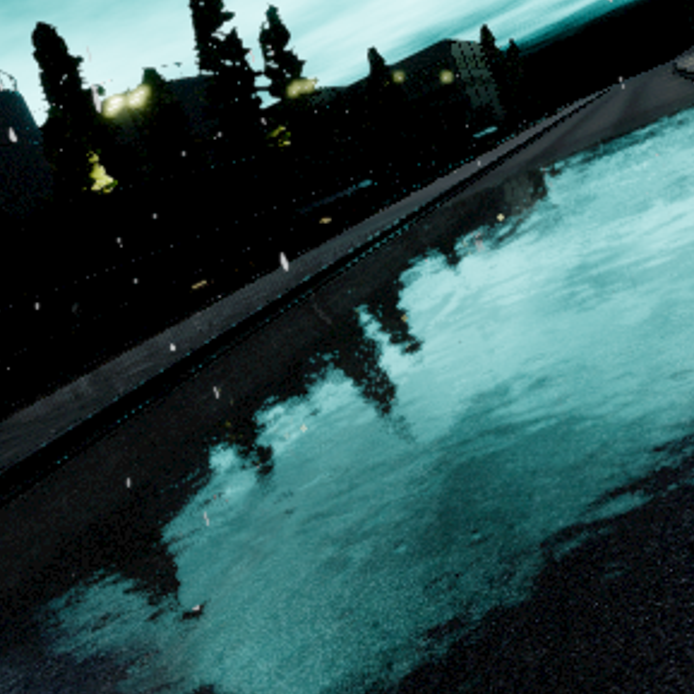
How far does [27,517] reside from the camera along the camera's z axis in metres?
8.68

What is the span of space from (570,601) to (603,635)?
28 centimetres

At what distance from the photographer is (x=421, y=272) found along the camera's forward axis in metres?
13.9

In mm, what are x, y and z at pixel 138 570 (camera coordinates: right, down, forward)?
(-1414, 1575, 5564)

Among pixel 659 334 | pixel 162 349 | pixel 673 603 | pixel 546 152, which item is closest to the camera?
pixel 673 603

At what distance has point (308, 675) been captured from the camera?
332 centimetres

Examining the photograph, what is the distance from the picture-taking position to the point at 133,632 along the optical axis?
4.59 meters

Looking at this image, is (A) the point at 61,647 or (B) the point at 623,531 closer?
(B) the point at 623,531

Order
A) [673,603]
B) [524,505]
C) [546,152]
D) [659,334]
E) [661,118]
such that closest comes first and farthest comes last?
[673,603] < [524,505] < [659,334] < [661,118] < [546,152]

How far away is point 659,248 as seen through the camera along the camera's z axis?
7.88 meters

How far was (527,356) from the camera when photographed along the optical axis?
6.30m

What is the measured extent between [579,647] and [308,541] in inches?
90.1

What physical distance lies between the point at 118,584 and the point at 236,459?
1.93 meters

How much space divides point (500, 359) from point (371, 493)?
7.09 feet

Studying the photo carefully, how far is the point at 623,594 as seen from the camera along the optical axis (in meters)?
2.83

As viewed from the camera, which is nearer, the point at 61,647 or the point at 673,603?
the point at 673,603

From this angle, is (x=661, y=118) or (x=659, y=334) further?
(x=661, y=118)

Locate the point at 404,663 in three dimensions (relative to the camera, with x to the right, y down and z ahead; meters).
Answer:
(0.25, 1.30, 3.08)

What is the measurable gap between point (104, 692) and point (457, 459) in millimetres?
2346

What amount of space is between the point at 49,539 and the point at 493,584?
535 centimetres

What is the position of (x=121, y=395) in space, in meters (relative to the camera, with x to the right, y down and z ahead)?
(-3.47, 0.79, 12.79)

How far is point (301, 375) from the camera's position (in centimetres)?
963

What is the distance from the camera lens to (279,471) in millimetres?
6287
